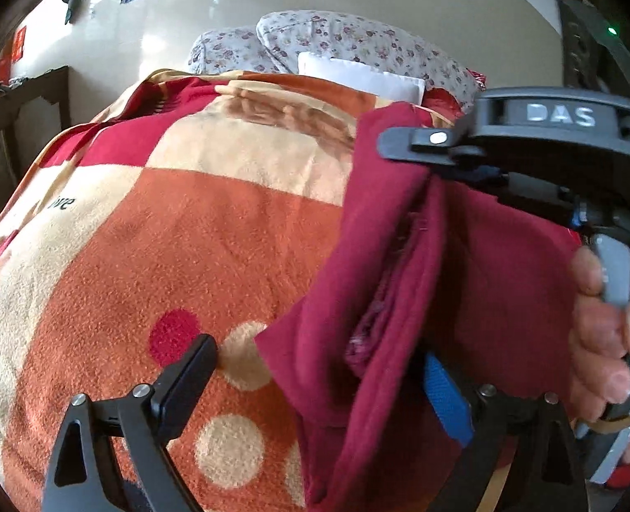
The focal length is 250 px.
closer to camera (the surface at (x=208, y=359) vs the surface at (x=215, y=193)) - the surface at (x=208, y=359)
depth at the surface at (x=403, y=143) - 4.1 in
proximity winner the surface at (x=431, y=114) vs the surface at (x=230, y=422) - the surface at (x=230, y=422)
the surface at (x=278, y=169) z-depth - 7.3 in
